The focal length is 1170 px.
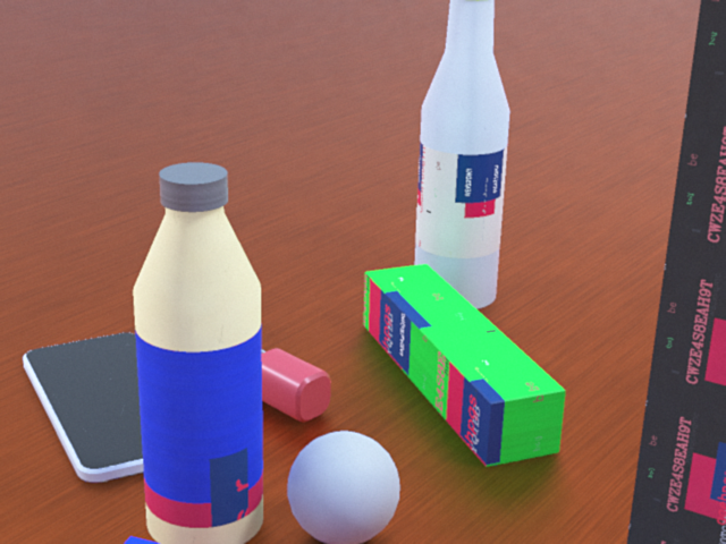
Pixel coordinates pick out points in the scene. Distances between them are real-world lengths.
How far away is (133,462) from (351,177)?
0.516m

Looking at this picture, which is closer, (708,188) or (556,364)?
(708,188)

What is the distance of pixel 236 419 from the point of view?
54.5 centimetres

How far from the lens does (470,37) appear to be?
0.767 meters

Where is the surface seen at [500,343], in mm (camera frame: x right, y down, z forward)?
(81, 42, 691)

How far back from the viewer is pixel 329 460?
1.812ft

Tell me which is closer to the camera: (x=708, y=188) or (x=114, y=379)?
(x=708, y=188)

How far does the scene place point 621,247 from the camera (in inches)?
37.26

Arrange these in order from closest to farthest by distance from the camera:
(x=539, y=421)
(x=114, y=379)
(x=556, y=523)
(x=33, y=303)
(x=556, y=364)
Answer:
(x=556, y=523) < (x=539, y=421) < (x=114, y=379) < (x=556, y=364) < (x=33, y=303)

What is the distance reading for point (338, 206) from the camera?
1018mm

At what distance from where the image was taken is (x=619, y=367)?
0.755 meters

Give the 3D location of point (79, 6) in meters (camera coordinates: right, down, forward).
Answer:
(-0.438, -0.412, 1.818)

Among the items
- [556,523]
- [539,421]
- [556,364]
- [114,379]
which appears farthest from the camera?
[556,364]

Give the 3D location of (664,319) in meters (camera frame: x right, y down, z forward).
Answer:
(0.099, 0.016, 0.387)

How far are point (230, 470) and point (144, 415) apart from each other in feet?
0.158

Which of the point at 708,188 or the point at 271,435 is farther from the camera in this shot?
the point at 271,435

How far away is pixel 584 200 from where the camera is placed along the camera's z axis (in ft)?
3.444

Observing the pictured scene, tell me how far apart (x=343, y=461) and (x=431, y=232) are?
0.293 meters

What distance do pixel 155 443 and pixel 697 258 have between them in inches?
11.10

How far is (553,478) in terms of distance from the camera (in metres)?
0.635

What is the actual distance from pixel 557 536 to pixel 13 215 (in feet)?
1.906

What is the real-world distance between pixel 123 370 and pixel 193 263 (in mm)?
224

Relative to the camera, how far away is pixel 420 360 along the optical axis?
71.3 centimetres
